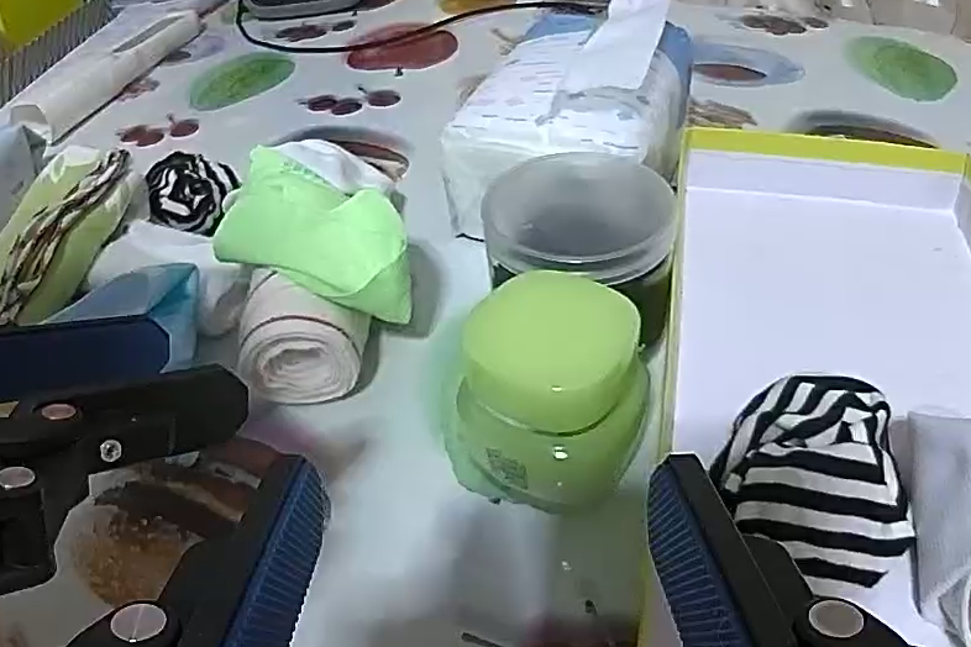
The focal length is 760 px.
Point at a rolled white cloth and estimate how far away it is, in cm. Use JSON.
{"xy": [298, 350], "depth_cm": 26.6}
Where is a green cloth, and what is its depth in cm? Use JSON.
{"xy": [324, 237], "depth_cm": 27.7}
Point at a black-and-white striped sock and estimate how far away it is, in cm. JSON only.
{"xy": [823, 493], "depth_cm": 18.8}
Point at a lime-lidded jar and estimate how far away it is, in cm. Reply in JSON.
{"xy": [550, 393], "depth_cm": 20.2}
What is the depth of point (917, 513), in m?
0.194
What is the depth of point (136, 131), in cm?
49.5
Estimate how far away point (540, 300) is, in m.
0.226
